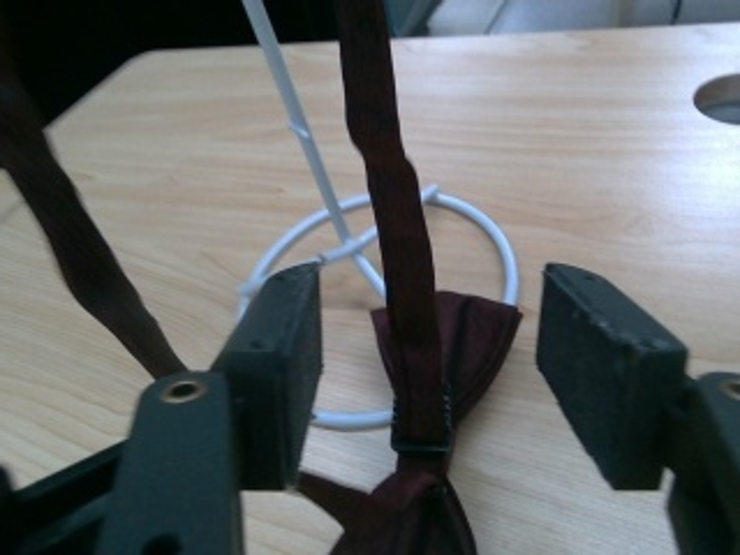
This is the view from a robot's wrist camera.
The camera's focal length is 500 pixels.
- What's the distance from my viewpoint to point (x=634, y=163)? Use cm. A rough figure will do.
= 25
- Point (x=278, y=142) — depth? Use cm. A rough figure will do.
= 35
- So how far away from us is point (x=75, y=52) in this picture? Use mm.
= 864
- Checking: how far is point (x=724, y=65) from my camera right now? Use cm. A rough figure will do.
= 28
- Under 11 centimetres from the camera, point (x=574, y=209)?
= No
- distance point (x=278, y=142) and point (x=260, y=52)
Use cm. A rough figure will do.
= 16
